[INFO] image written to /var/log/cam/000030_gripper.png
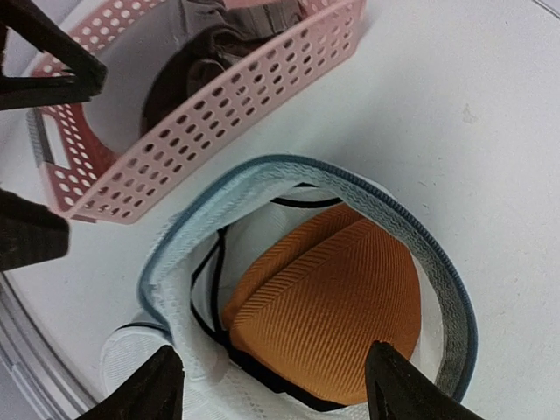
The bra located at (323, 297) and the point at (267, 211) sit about 11.3cm from each other.
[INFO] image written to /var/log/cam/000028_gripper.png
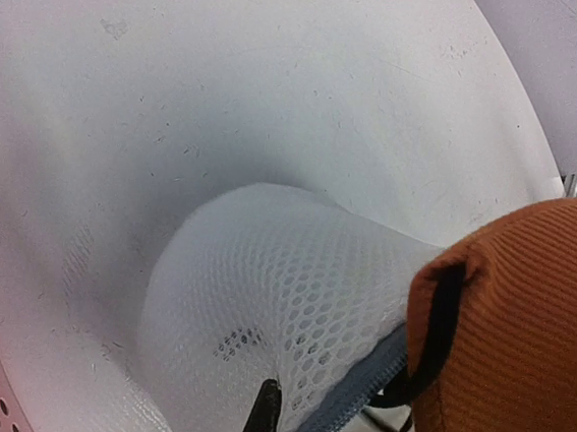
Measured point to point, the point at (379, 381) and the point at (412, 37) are 34.1cm apart.
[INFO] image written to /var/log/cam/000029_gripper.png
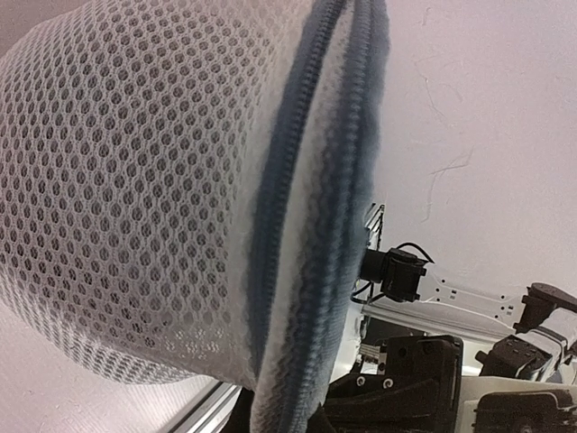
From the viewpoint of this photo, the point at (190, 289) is 9.4cm away.
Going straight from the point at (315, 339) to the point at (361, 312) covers 82.0cm.
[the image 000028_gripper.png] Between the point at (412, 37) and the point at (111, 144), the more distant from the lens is the point at (412, 37).
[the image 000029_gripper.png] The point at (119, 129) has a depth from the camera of 8.9cm.
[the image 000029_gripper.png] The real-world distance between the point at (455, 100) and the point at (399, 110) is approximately 12.8cm.
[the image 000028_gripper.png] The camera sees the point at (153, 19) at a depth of 19.7cm.
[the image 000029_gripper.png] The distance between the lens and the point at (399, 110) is 61.5cm.
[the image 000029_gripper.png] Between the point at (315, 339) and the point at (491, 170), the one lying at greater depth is the point at (491, 170).
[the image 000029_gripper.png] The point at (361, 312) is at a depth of 81.4cm.
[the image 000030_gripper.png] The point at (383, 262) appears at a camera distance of 13.6cm.
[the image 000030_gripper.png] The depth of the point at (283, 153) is 25.0cm.
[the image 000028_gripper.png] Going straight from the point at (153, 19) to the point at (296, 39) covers 10.8cm.
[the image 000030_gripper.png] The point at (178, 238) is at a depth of 10.8cm.
